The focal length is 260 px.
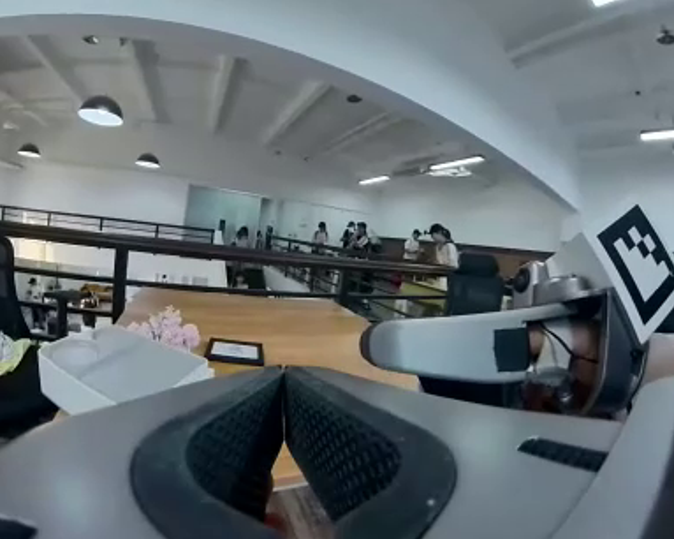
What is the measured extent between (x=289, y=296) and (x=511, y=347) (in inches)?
55.77

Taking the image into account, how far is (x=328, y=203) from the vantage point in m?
6.442

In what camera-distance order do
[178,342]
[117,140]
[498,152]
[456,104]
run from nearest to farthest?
1. [178,342]
2. [456,104]
3. [498,152]
4. [117,140]

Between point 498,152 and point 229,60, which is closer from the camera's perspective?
point 498,152

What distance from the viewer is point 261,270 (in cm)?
654.4

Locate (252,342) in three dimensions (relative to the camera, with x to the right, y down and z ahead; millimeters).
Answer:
(-246, 224, 758)

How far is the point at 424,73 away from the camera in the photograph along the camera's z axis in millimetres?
1799

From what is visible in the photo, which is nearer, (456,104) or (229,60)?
(456,104)

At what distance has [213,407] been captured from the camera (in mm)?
73

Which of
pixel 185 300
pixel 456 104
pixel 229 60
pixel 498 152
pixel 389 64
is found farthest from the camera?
pixel 229 60

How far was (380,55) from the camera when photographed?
5.154 ft

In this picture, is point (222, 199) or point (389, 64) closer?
point (389, 64)

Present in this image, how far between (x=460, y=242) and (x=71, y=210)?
29.148 feet

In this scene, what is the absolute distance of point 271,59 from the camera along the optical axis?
1314 millimetres

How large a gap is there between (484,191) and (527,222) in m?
1.179

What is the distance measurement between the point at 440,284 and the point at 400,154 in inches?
159.21

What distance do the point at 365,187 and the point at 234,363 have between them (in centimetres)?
642.0

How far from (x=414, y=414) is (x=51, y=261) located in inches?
267.03

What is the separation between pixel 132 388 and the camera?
0.311 meters

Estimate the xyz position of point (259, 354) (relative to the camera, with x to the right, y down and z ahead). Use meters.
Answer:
(-0.205, 0.239, 0.694)

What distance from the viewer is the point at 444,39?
1845 millimetres

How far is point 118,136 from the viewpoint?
4.101 metres

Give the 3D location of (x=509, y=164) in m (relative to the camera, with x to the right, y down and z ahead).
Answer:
(2.024, -1.137, 2.753)
